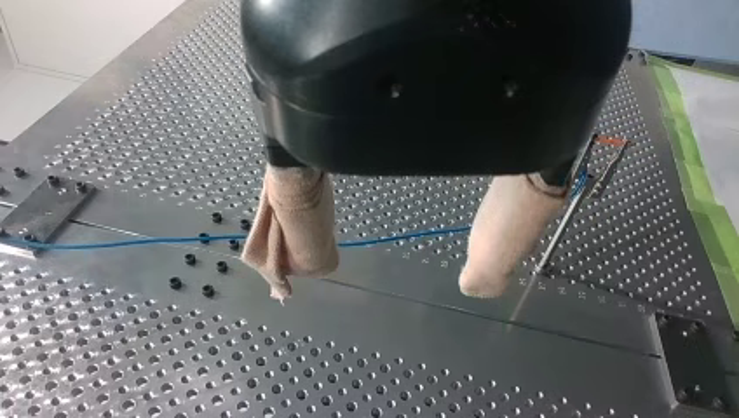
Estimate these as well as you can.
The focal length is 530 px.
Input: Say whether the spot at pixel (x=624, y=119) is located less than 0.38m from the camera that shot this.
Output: no
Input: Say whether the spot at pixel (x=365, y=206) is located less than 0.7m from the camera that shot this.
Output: yes
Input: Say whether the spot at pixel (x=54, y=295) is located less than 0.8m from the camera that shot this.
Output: yes
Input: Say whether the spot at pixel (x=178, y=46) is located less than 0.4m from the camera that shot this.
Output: no
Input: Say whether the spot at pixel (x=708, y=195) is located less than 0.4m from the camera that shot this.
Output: no
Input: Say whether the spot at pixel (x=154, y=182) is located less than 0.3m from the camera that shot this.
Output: no
